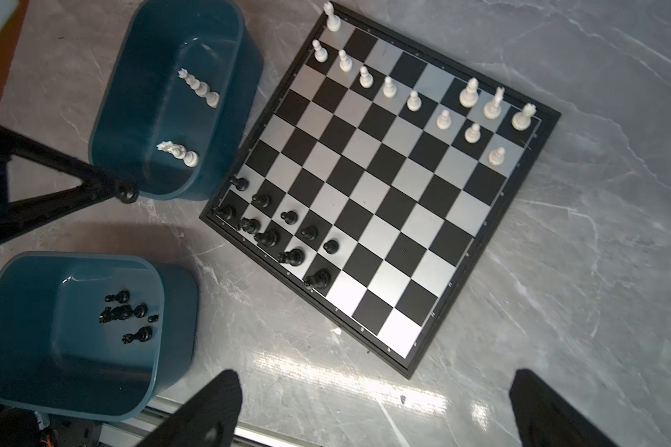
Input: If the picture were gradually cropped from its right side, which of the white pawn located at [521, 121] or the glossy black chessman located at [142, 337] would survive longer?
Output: the glossy black chessman
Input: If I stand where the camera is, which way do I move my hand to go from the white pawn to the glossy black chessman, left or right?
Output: left
